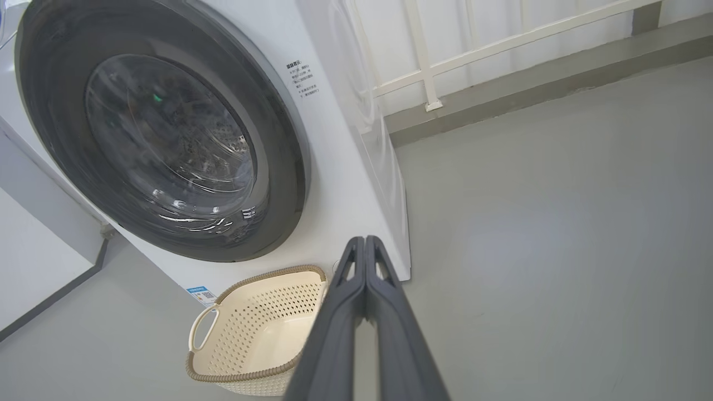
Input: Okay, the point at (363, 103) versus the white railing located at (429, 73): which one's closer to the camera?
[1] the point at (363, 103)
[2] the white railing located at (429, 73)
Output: 1
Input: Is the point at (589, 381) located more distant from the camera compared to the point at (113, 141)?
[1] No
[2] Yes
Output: 1
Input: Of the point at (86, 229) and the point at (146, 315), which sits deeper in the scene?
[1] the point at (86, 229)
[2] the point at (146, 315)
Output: 1
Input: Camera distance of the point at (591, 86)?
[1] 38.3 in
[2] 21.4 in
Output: 1
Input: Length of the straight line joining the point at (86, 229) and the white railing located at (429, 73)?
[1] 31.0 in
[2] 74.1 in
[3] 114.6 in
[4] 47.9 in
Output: 2
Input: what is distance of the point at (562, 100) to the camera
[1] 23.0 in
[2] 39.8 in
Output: 2
